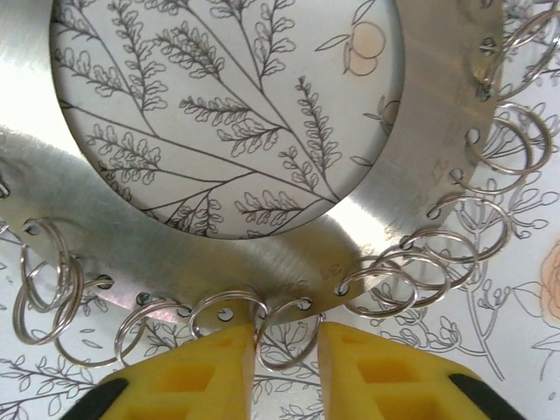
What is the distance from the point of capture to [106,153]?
3.47 inches

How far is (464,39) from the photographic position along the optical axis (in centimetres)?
9.1

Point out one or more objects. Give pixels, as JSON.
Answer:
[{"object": "flat metal ring-shaped disc", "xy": [174, 254]}]

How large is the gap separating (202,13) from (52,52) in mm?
37

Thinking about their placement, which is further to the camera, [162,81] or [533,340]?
[533,340]

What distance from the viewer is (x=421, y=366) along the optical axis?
6.6 cm

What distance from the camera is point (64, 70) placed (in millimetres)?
83

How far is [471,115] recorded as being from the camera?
9.6 centimetres

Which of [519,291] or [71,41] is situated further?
[519,291]

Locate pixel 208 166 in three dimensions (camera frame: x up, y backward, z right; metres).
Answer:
(0.012, -0.092, -0.020)

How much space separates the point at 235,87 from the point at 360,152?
0.038 m

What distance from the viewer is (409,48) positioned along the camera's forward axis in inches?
3.56

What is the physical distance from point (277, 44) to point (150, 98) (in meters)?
0.035

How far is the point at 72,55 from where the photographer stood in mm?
82

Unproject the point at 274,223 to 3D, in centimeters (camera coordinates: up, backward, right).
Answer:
(-0.4, -9.7, -0.2)

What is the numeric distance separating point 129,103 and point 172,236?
0.036 meters

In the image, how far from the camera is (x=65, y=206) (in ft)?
0.294
